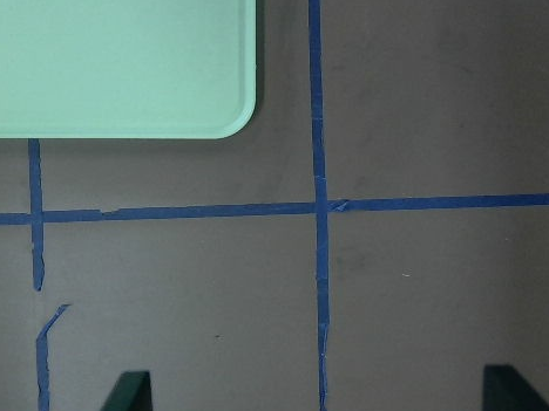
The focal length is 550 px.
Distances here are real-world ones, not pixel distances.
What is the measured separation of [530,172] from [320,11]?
232mm

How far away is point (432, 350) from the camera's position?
490mm

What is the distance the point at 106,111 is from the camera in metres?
0.463

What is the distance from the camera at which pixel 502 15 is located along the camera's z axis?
465 mm

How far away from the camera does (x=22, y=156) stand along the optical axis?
465mm

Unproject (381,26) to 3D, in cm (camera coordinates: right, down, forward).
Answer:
(9.2, -15.4, 46.3)

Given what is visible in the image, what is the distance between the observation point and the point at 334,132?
47.1 centimetres

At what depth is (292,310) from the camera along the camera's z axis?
1.588ft

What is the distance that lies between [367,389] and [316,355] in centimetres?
5.6

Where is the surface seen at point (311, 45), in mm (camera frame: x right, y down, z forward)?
(32, -138, 463)

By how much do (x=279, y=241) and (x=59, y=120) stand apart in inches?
8.53

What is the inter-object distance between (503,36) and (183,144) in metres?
0.292

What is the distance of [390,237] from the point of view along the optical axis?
480 millimetres

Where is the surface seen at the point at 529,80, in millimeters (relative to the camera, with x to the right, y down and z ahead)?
(222, -109, 470)

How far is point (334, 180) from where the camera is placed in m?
0.475

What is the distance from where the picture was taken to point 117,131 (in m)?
0.465

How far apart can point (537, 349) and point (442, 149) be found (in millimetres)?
200

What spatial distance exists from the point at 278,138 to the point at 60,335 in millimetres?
257
